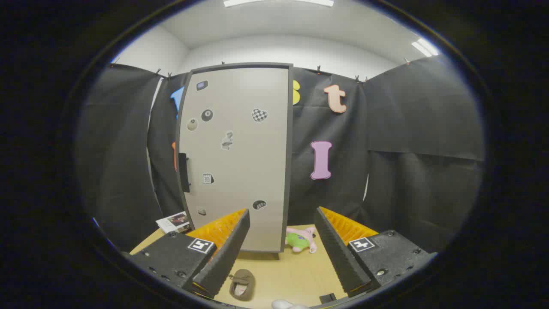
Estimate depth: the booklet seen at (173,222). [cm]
57.2 cm
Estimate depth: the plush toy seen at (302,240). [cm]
60.6 cm
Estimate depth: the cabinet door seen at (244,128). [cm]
40.2 cm
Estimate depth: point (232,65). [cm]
37.1 cm
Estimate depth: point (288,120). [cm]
40.8 cm
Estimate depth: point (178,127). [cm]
37.4 cm
